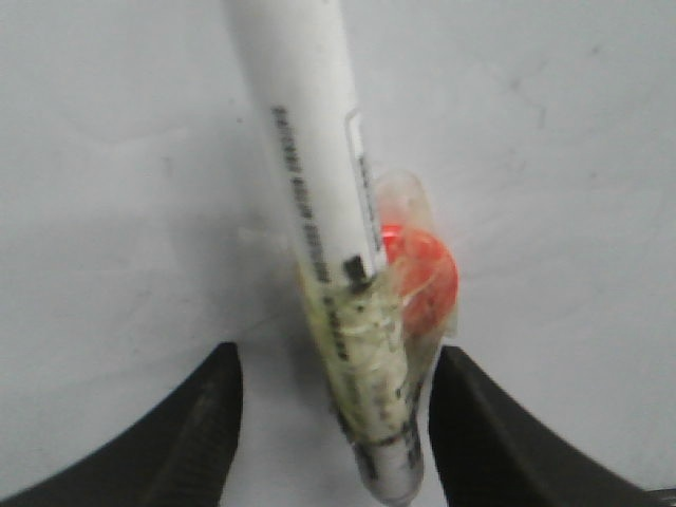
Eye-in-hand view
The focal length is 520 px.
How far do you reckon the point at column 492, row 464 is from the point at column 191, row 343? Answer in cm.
7.0 centimeters
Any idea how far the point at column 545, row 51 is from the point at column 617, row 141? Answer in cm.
2.5 centimeters
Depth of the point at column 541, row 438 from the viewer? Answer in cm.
7.9 centimeters
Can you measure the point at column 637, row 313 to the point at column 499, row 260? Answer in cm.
4.1 centimeters
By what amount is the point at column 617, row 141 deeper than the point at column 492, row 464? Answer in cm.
2.4 centimeters
